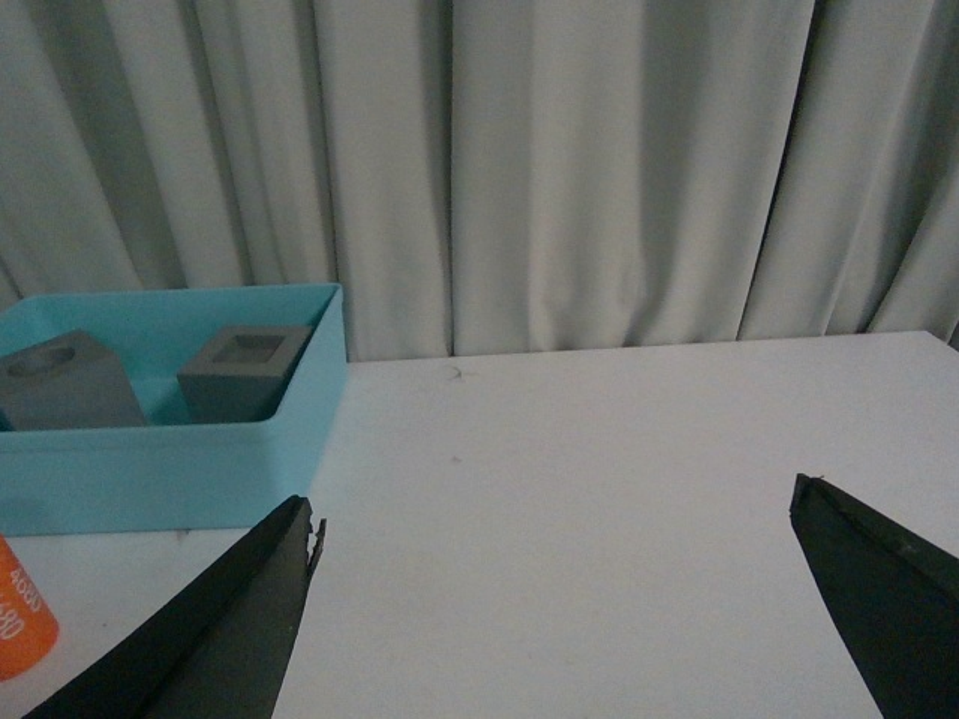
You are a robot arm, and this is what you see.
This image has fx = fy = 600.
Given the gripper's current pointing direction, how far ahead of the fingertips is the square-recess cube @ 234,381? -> approximately 33.8 centimetres
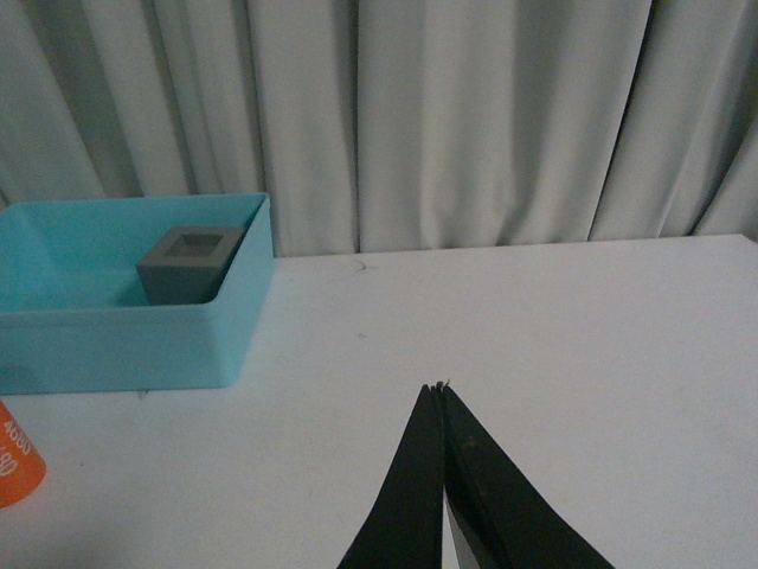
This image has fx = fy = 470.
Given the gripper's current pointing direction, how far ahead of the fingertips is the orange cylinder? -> approximately 15.9 centimetres
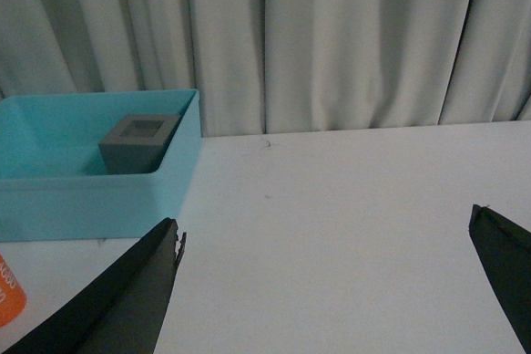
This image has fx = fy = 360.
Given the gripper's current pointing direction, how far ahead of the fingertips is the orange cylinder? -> approximately 14.8 centimetres
